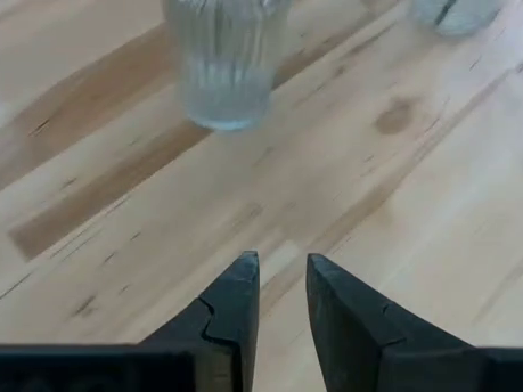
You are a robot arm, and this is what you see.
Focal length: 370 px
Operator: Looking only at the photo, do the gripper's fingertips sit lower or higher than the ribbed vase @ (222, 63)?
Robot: Lower
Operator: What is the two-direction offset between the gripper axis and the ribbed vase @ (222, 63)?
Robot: Left 0.025 m and up 0.060 m
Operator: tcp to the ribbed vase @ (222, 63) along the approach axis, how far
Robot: Approximately 0.087 m
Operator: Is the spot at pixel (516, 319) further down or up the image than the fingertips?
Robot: Down
